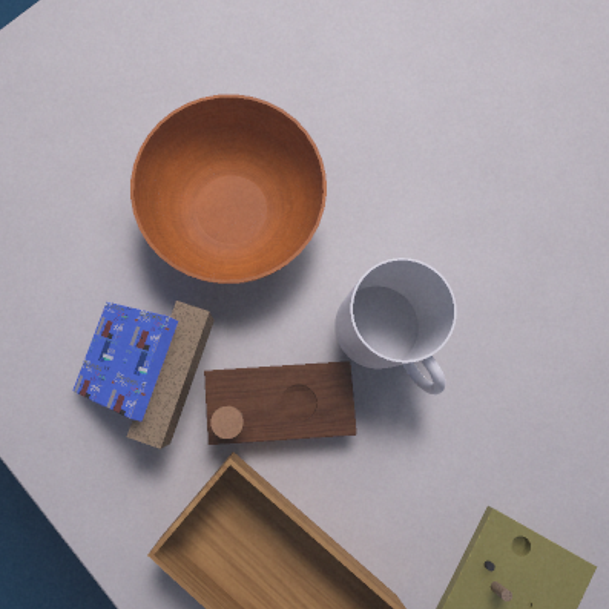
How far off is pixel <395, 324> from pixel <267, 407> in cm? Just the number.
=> 14.8
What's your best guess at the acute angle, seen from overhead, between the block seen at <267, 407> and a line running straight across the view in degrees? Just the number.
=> 4
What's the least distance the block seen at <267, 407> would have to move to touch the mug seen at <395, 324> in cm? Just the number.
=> 0.5
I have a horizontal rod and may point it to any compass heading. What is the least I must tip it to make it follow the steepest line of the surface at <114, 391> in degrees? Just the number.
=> 41
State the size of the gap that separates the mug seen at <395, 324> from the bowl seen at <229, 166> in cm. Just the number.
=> 5.4
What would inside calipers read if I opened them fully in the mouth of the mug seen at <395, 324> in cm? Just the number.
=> 8.0
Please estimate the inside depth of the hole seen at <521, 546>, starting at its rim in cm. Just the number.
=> 1.0
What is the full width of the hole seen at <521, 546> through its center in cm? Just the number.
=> 1.8
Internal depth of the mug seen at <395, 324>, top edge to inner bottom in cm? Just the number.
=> 9.8
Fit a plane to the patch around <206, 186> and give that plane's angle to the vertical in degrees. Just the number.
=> 84
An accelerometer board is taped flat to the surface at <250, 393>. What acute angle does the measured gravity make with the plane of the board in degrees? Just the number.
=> 90
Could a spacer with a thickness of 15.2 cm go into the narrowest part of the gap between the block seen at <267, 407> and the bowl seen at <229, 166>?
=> No.
